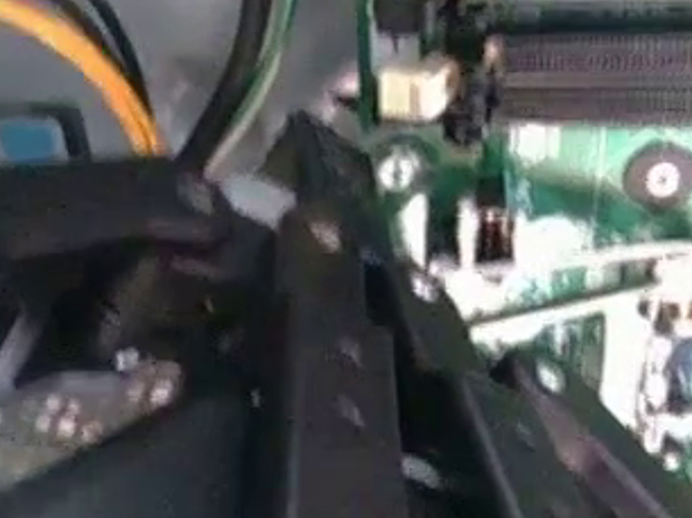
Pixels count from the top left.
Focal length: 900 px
Q: Estimate how far from the lens the spot at pixel (349,39) is. In cm, please. Just the number.
A: 15.6
Q: Depth reading at the spot at pixel (28,238) (cm)? Just the number.
A: 9.0
Q: The spot at pixel (184,222) is it farther from camera than the spot at pixel (265,401)? (yes/no)
A: yes
Q: Estimate the camera's range to the spot at pixel (5,7). In cm, please. Just the number.
A: 9.9
Q: How far does the spot at pixel (462,351) lie from the point of view of this shot (cm)? Just the number.
A: 11.6
Q: The spot at pixel (75,342) — depth (cm)? Just the number.
A: 10.7
